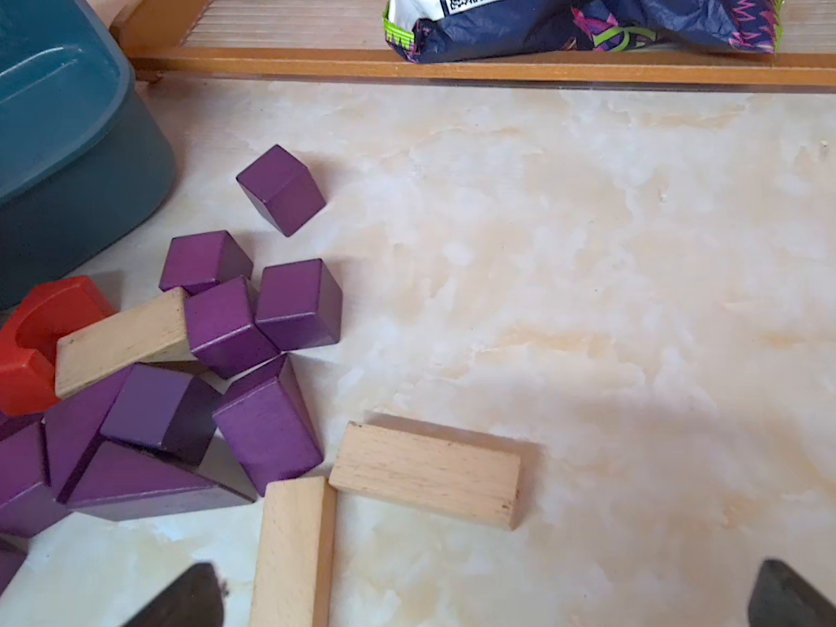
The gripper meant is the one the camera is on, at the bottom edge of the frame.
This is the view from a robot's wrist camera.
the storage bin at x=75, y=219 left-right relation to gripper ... Left.
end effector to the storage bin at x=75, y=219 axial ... 20.8 centimetres.
